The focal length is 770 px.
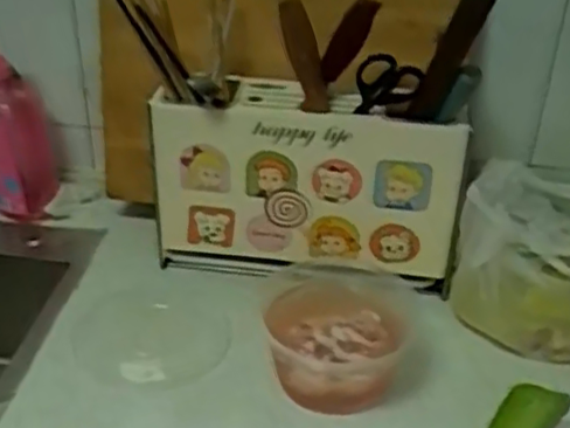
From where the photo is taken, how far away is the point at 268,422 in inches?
30.88

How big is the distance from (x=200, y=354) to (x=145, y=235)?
0.742 feet

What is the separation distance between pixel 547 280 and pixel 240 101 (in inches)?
15.70

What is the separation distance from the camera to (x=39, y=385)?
0.824 meters

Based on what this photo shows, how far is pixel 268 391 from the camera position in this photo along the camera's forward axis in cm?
80.5

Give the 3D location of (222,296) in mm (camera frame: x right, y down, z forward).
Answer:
(-76, 100, 937)

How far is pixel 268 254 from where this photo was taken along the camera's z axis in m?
0.942

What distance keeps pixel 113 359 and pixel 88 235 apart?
8.87 inches

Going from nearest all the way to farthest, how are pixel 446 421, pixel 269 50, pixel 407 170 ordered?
pixel 446 421
pixel 407 170
pixel 269 50

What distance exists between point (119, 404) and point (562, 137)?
633 mm

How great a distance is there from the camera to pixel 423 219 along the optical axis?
884 mm

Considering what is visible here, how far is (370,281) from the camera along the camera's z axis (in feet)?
2.987

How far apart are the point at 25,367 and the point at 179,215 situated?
24.3cm

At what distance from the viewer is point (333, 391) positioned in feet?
2.494

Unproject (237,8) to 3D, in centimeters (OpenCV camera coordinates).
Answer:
(-5.6, -24.2, 91.2)

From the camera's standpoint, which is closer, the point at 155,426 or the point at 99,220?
the point at 155,426

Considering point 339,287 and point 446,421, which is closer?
point 446,421

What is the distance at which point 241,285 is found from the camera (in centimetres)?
94.9

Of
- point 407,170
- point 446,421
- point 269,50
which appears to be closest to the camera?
point 446,421

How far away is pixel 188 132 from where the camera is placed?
0.841 meters

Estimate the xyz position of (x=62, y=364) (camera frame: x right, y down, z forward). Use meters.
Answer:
(-0.248, 0.167, 0.859)

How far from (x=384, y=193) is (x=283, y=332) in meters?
0.195

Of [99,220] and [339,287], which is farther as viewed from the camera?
[99,220]
